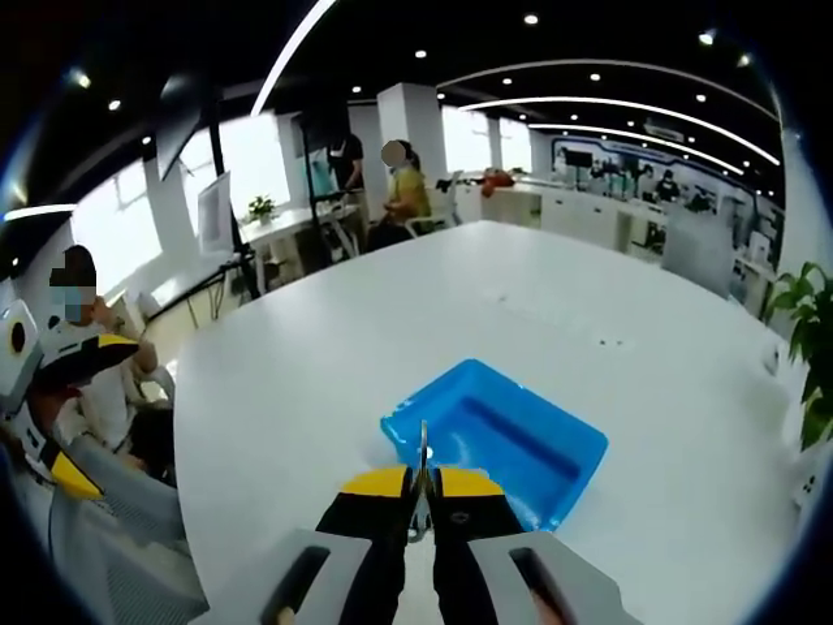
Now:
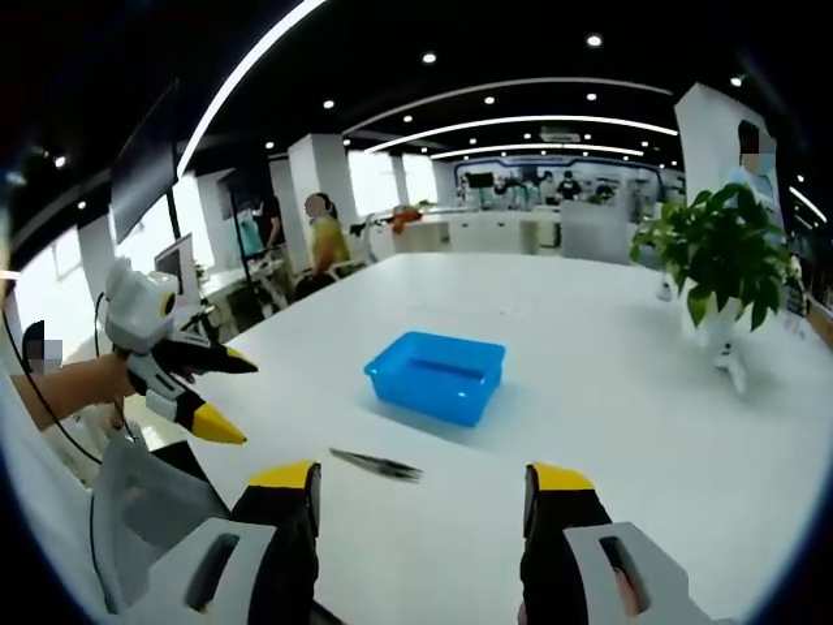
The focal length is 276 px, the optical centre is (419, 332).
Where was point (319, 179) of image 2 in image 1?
[408, 129]
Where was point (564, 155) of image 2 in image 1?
[664, 153]
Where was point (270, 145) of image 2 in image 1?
[357, 89]
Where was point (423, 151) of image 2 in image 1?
[521, 118]
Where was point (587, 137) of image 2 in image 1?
[691, 140]
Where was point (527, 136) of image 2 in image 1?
[631, 123]
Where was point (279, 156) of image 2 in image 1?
[367, 102]
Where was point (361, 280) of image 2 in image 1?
[434, 245]
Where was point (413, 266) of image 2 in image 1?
[497, 239]
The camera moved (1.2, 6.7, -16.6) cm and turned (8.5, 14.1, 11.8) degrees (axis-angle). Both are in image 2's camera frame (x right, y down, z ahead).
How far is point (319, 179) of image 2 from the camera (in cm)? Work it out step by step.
Same point in image 1: (408, 129)
Lens distortion: too large to triangulate
Depth ≈ 343.9 cm
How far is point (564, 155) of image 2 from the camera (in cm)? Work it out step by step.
Same point in image 1: (664, 153)
Lens distortion: too large to triangulate
Depth ≈ 400.0 cm
